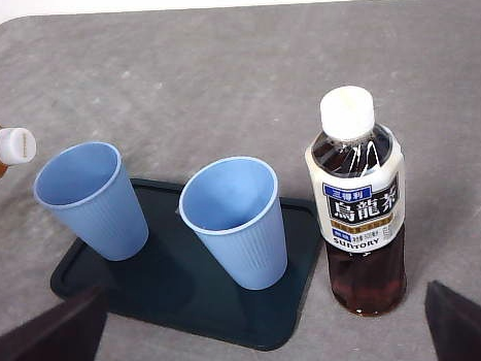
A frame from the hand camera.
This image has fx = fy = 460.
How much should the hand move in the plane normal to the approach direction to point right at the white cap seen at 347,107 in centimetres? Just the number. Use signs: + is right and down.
(+4.7, -1.7)
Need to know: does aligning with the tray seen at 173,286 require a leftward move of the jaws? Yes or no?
Yes
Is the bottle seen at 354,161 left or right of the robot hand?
right
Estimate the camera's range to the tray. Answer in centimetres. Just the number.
45.1
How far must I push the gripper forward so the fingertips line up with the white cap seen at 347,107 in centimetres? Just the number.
16.2
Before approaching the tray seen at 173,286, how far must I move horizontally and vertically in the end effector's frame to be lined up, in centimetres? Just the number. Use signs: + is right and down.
(-9.0, +18.2)
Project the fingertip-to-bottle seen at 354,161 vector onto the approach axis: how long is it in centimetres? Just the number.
16.0
